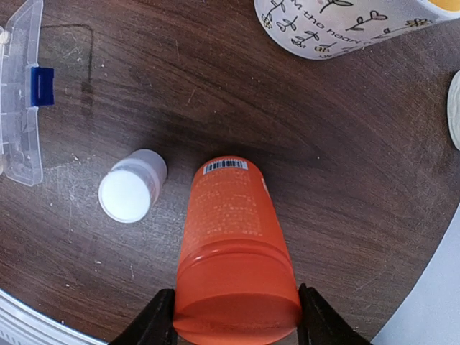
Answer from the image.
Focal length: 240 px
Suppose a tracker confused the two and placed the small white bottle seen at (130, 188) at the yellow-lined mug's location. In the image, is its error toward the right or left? right
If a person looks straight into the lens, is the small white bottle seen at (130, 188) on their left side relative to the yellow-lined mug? no
